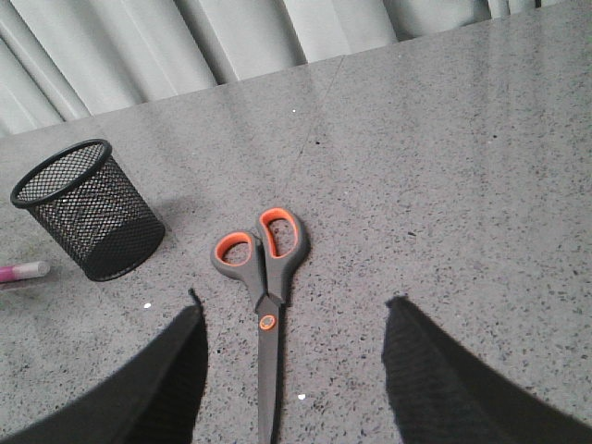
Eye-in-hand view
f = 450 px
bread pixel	Bread not found.
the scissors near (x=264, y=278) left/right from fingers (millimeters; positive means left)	+23
